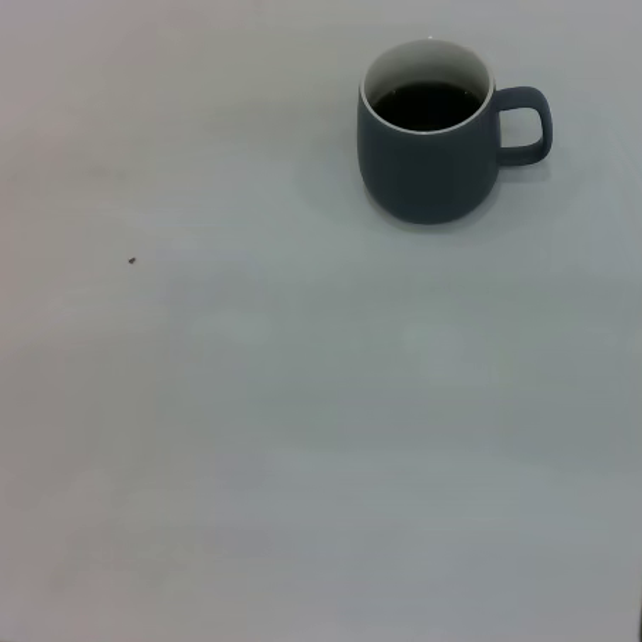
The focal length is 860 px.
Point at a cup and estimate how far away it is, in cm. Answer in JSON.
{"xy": [425, 165], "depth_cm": 52.8}
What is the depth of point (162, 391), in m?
0.521
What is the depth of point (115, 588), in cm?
46.4
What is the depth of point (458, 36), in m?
0.666
